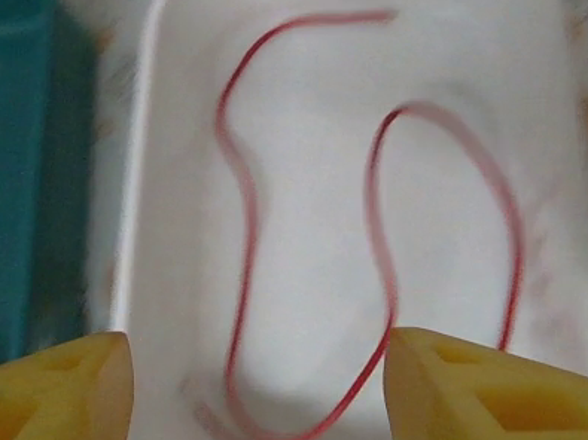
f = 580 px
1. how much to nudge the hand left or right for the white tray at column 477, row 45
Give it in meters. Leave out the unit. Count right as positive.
+0.105
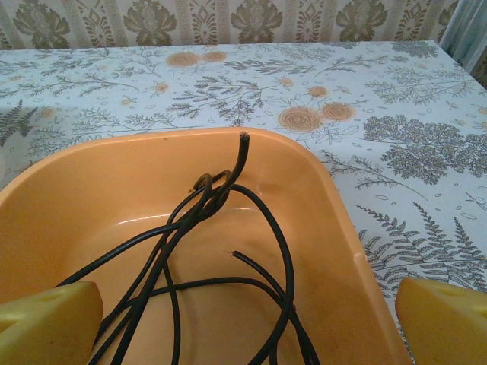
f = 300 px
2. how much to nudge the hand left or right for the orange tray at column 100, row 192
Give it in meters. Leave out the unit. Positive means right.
-0.090
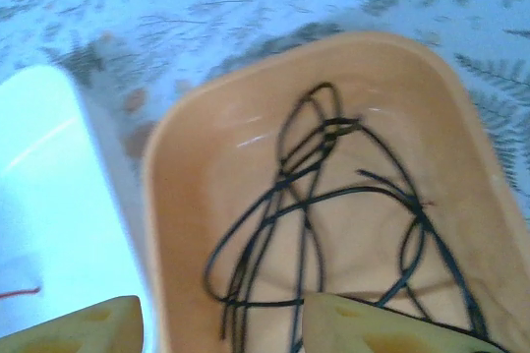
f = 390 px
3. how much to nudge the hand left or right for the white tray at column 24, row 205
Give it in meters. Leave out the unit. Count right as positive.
-0.167
